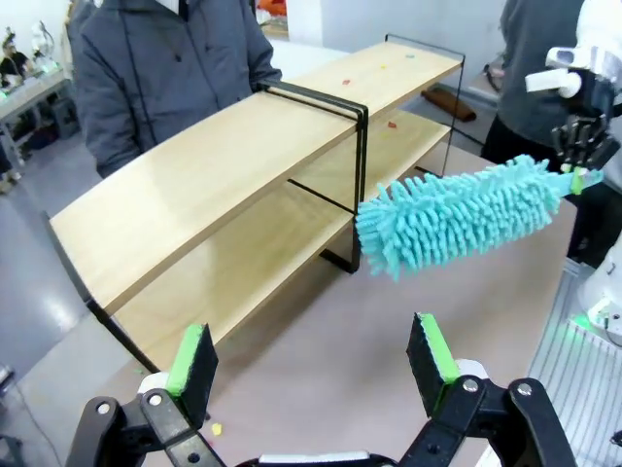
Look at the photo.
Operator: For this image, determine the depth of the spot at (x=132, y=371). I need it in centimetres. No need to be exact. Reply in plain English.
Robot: The camera sees the spot at (x=132, y=371) at a depth of 55 centimetres.
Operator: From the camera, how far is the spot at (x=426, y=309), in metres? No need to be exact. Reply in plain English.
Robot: The distance between the lens and the spot at (x=426, y=309) is 0.64 metres.
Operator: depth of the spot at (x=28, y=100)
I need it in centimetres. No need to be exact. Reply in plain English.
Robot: The distance from the camera to the spot at (x=28, y=100) is 201 centimetres.
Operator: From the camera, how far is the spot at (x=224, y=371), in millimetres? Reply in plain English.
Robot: From where the picture was taken, the spot at (x=224, y=371) is about 580 millimetres away.
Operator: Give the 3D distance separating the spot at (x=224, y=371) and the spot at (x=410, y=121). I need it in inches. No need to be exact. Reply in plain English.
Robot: In the real scene, the spot at (x=224, y=371) and the spot at (x=410, y=121) are separated by 28 inches, point to point.
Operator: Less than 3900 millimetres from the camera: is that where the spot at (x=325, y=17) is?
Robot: Yes
